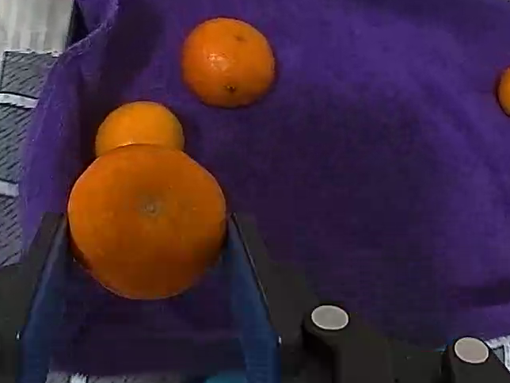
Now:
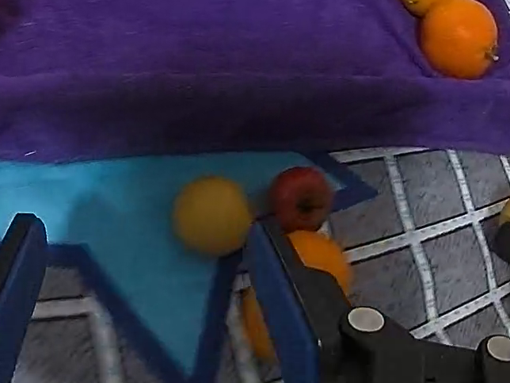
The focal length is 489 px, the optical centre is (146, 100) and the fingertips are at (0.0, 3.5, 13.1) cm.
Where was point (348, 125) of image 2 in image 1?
[484, 326]
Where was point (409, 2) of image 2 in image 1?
out of view
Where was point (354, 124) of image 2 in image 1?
[487, 324]
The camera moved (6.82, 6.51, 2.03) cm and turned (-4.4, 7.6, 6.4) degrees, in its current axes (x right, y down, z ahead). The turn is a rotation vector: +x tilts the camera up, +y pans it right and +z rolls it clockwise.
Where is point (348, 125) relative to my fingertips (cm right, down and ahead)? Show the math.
Same point in image 1: (484, 326)
Lens distortion: too large to triangulate
Depth by eye ~ 16.6 cm
Right of the camera ~ 7.3 cm
Down from the camera ~ 0.9 cm
Offset = (right, down, depth) - fingertips = (7.3, 0.9, 16.6) - (0.0, 3.5, 13.1) = (7.3, -2.6, 3.5) cm
Between the fingers? no
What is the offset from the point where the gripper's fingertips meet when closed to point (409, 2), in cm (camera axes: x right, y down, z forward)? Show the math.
Same point in image 1: out of view, so can't triangulate
Depth by eye ~ 22.6 cm
Right of the camera ~ 13.8 cm
Down from the camera ~ -5.1 cm
Offset = (right, down, depth) - fingertips = (13.8, -5.1, 22.6) - (0.0, 3.5, 13.1) = (13.8, -8.6, 9.5) cm
Between the fingers? no
